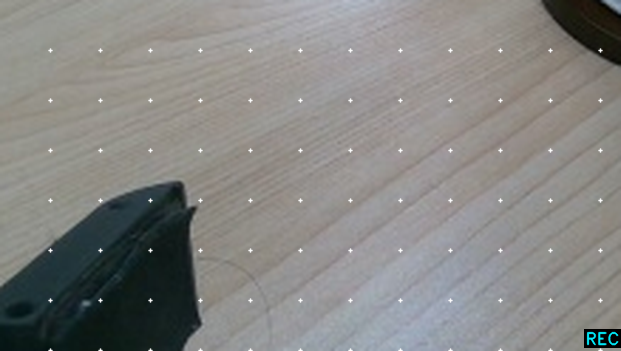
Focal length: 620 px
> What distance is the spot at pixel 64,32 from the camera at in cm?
Looks like 24.1 centimetres.
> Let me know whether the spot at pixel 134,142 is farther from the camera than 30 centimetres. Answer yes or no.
No.
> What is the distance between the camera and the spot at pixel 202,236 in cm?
About 18.7 centimetres from the camera.
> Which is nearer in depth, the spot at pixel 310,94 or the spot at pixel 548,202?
That's the spot at pixel 548,202.
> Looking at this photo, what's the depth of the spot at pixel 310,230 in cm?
Around 18.4 centimetres.
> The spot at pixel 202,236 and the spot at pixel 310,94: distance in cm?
My estimate is 6.2 centimetres.
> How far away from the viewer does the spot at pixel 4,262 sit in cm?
Estimated at 18.7 centimetres.
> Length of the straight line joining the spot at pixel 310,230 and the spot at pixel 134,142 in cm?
Roughly 6.7 centimetres.
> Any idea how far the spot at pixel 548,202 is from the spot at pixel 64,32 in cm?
Best guess: 18.5 centimetres.
